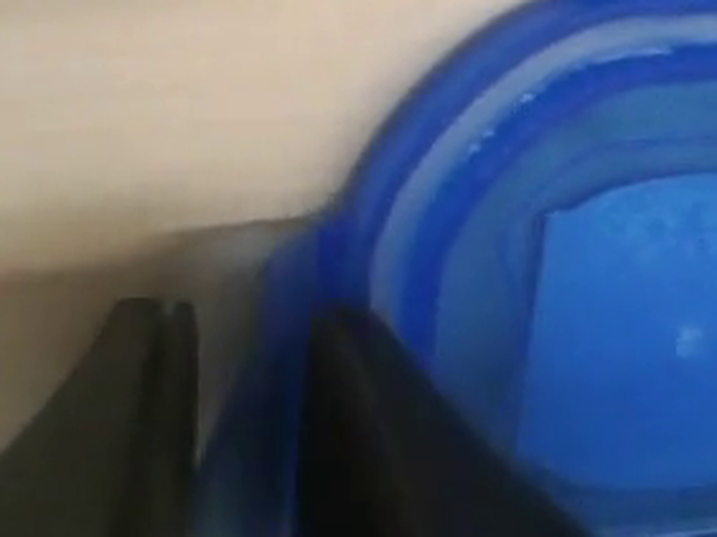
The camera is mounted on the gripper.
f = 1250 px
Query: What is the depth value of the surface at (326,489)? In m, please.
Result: 0.105 metres.
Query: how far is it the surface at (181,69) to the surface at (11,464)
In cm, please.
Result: 4.3 centimetres.
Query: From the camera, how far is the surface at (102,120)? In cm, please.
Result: 11.2 centimetres.
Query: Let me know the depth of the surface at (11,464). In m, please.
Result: 0.084 metres.
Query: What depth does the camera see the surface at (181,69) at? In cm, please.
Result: 11.3 centimetres.
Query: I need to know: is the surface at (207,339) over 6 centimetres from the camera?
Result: Yep.
